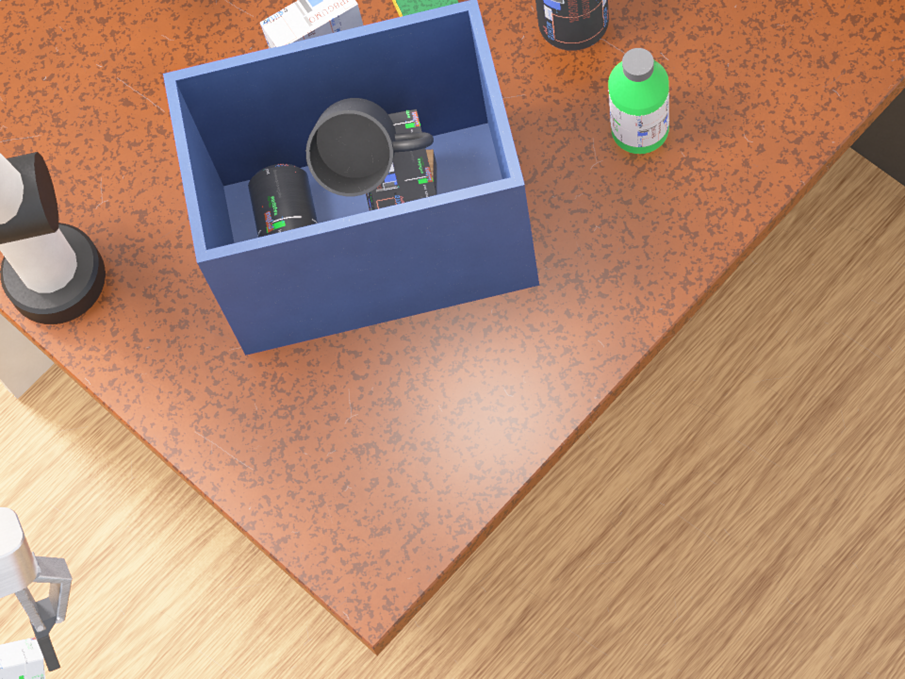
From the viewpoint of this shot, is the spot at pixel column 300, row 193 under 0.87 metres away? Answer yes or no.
No

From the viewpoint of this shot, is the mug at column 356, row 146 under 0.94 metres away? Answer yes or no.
No

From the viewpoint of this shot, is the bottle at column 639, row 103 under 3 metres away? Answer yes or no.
Yes

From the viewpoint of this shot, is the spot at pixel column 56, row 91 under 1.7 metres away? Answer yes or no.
No

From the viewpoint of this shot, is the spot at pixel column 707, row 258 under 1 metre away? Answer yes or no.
No

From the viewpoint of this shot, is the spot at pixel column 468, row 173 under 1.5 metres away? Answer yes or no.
No

